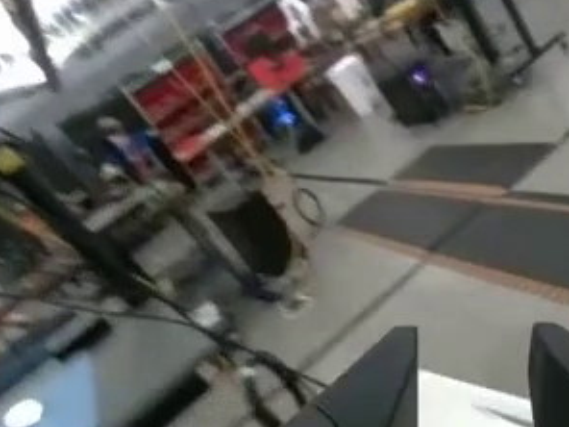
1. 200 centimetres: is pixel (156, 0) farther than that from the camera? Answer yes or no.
yes
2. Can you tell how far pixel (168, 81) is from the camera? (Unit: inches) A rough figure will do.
144 inches
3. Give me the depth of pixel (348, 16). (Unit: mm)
3854 millimetres
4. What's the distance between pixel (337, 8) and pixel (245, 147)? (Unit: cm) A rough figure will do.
101 centimetres
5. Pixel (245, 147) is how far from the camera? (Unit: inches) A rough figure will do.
150 inches
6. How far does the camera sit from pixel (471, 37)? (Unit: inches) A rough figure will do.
131 inches
